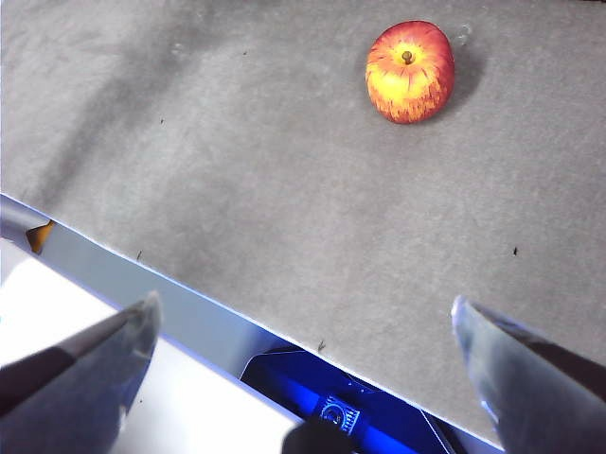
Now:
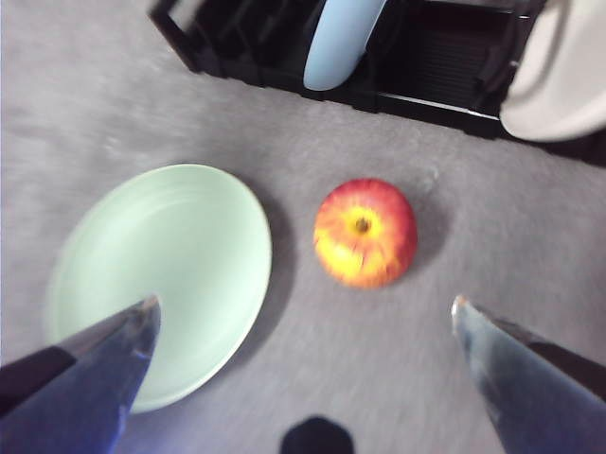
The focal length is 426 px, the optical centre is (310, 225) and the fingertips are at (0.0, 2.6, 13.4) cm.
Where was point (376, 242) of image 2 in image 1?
[420, 67]
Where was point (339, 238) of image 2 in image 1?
[388, 69]
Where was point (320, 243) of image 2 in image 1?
[371, 76]
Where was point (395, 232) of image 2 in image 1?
[436, 57]
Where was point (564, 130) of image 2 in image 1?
out of view
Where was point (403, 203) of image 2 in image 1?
[442, 36]
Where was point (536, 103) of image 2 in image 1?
out of view
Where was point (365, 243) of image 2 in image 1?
[410, 69]
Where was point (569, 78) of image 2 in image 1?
out of view
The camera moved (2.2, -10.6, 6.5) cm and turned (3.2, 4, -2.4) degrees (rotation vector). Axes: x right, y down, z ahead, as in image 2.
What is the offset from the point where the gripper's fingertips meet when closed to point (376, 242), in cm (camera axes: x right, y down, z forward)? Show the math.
Same point in image 1: (420, 67)
Lens distortion: small
Corrected for the turn = (420, 67) rotated by (-3.2, -4, 2.4) degrees = (393, 100)
Parallax in y = 100 - 242 = -142 px
Pixels from centre = 100 - 225 = -125 px
Depth = (focal length × move down - pixels from centre × move ahead) / parallax = (426 × (-10.6) - (-125) × 6.5) / (-142) = (-4515.6 - (-812.5)) / (-142) = -3703.1 / (-142) = 26.1 cm
Right of the camera = (x - centre x) × depth / focal length = (376 - 310) × 26.1 / 426 = 4.0 cm
Down from the camera = (y - centre y) × depth / focal length = (242 - 225) × 26.1 / 426 = 1.0 cm
Offset = (right, down, depth) - fingertips = (4.0, 1.0, 26.1) - (0.0, 2.6, 13.4) = (4.0, -1.6, 12.7) cm
Is that point where the fingertips would close? no
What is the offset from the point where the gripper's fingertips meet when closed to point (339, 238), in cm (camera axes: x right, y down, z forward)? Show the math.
Same point in image 1: (388, 69)
Lens distortion: small
Corrected for the turn = (388, 69) rotated by (-3.2, -4, 2.4) degrees = (362, 100)
Parallax in y = 100 - 238 = -138 px
Pixels from centre = 100 - 225 = -125 px
Depth = (focal length × move down - pixels from centre × move ahead) / parallax = (426 × (-10.6) - (-125) × 6.5) / (-138) = (-4515.6 - (-812.5)) / (-138) = -3703.1 / (-138) = 26.8 cm
Right of the camera = (x - centre x) × depth / focal length = (339 - 310) × 26.8 / 426 = 1.8 cm
Down from the camera = (y - centre y) × depth / focal length = (238 - 225) × 26.8 / 426 = 0.8 cm
Offset = (right, down, depth) - fingertips = (1.8, 0.8, 26.8) - (0.0, 2.6, 13.4) = (1.8, -1.8, 13.4) cm
Is that point where the fingertips would close? no
